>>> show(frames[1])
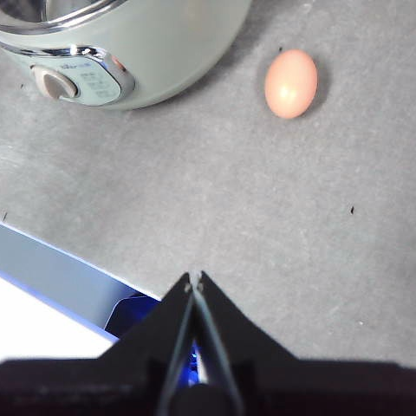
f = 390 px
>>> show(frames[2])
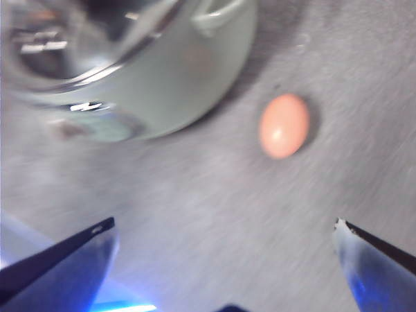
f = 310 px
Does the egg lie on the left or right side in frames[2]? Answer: right
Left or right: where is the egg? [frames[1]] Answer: right
